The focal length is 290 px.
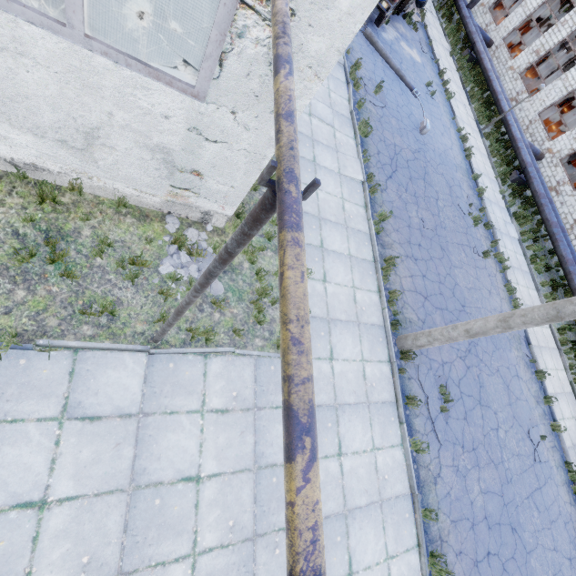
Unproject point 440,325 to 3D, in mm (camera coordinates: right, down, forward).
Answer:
(5089, 1245, 9724)

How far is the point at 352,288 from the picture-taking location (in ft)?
26.6

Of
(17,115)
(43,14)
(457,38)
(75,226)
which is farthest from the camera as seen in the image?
(457,38)

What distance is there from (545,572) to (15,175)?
1594 centimetres

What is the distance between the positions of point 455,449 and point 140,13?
14.1m

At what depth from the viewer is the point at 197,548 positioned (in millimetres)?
4423

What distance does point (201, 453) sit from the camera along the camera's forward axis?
4874 millimetres

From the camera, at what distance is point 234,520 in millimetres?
4797

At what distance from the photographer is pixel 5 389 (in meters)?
3.92

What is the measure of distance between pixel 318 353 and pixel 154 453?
3.76 metres

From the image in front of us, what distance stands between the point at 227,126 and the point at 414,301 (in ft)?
25.3

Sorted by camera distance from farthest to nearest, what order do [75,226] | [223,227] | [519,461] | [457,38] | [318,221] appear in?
[457,38], [519,461], [318,221], [223,227], [75,226]

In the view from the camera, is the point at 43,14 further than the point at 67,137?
No

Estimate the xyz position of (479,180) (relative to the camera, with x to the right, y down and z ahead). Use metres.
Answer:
(10.55, -5.93, 16.18)

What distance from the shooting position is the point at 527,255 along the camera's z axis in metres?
15.9

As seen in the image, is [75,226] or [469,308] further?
[469,308]

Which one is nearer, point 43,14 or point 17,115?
point 43,14

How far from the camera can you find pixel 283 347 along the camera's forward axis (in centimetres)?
117

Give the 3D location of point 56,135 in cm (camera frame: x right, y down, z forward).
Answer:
(-331, -219, 417)

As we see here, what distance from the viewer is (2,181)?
15.3ft

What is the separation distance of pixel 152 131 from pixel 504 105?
25.5 metres

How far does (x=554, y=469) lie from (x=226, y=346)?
12930 millimetres

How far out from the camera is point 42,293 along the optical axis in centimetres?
447
